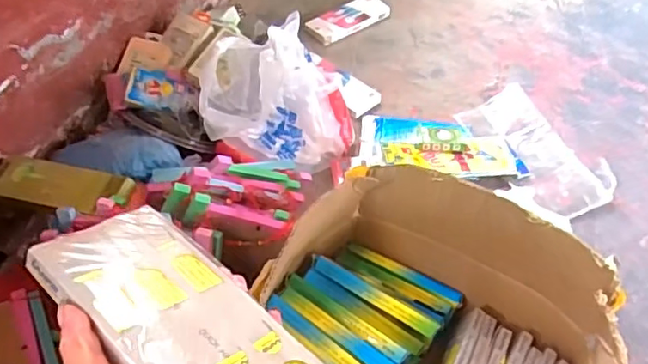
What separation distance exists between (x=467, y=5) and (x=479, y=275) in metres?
0.960

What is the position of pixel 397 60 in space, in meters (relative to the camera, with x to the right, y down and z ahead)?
(0.170, -0.281, 1.361)

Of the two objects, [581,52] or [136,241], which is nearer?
[136,241]

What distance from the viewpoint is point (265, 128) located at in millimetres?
1013

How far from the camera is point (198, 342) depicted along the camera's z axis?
334 millimetres

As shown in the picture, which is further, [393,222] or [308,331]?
[393,222]

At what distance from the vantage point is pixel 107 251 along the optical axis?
379 mm

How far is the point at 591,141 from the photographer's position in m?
1.207

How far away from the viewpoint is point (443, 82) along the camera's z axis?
1314 millimetres

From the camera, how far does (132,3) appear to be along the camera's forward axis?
1108 mm

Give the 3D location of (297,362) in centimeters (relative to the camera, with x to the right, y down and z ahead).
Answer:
(-1.6, 10.7, 34.8)

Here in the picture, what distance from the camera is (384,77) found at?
1.316m

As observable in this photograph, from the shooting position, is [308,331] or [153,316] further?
[308,331]

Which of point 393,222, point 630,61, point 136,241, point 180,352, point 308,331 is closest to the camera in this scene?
point 180,352

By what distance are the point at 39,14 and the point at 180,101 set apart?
258 millimetres

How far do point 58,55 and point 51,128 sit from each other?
12.5 centimetres

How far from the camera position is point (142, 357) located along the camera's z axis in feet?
1.048

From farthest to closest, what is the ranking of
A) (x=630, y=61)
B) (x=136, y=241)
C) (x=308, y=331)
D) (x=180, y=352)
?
(x=630, y=61) → (x=308, y=331) → (x=136, y=241) → (x=180, y=352)

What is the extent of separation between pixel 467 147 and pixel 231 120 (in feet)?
1.513

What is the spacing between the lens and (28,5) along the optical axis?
86.0 cm

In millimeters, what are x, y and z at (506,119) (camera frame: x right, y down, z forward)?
(376, -128, 1210)

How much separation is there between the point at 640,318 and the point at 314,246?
1.778 ft

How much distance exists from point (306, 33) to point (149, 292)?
1106mm
